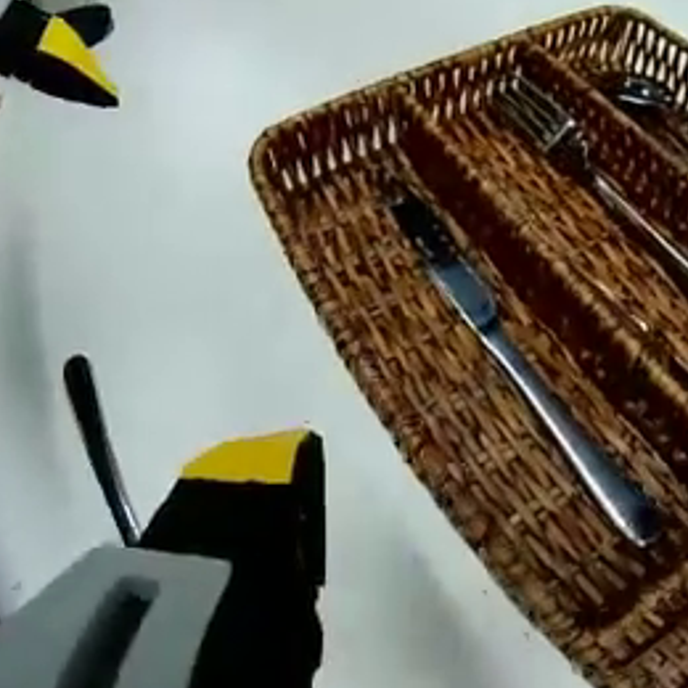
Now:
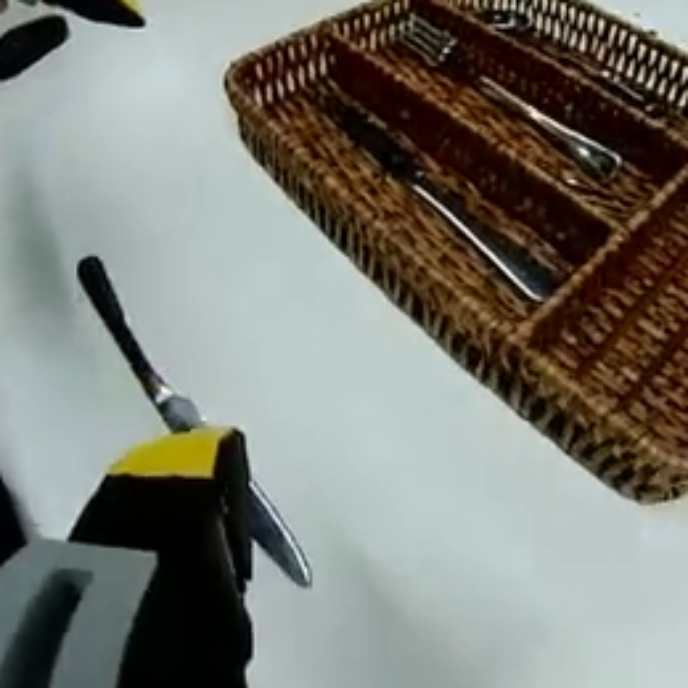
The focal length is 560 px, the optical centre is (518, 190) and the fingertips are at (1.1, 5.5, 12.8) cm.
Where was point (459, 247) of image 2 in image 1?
[539, 447]
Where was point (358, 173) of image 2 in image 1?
[418, 310]
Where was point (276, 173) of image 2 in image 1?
[310, 290]
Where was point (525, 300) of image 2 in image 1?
[615, 536]
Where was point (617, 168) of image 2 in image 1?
out of view
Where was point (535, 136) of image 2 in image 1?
[662, 277]
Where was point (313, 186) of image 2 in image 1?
[353, 324]
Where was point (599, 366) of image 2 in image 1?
out of view
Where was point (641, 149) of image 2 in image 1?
out of view
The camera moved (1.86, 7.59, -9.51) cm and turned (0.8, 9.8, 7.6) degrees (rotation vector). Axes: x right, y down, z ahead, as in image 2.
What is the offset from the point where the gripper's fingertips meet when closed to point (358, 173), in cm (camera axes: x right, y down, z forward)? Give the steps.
Match in image 1: (418, 310)
Lens distortion: small
Without the rotation = (418, 310) rotated by (-0.8, -9.8, -7.6) degrees = (333, 343)
Disparity in y = 343 − 173 = 170 px
Pixels from centre = 343 − 190 = 153 px
Depth = (focal length × move down − pixels from centre × move ahead) / disparity = (560 × 7.59 − 153 × (-9.51)) / 170 = (4250.4 − (-1455.03)) / 170 = 5705.43 / 170 = 33.6 cm
Right of the camera ≈ -9.9 cm
Down from the camera ≈ -1.1 cm
Offset = (right, down, depth) − fingertips = (-9.9, -1.1, 33.6) − (1.1, 5.5, 12.8) = (-11.0, -6.6, 20.8) cm
Would closing now pinch that exact spot? no
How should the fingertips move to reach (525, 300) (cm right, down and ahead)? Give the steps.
Match in image 1: (615, 536)
Lens distortion: too large to triangulate
Depth ≈ 28.3 cm
Right of the camera = (x − centre x) × depth / focal length = (525 − 518) × 28.3 / 560 = 0.4 cm
Down from the camera = (y − centre y) × depth / focal length = (300 − 190) × 28.3 / 560 = 5.6 cm
Offset = (right, down, depth) − fingertips = (0.4, 5.6, 28.3) − (1.1, 5.5, 12.8) = (-0.7, 0.1, 15.5) cm
Would closing now pinch that exact spot? no
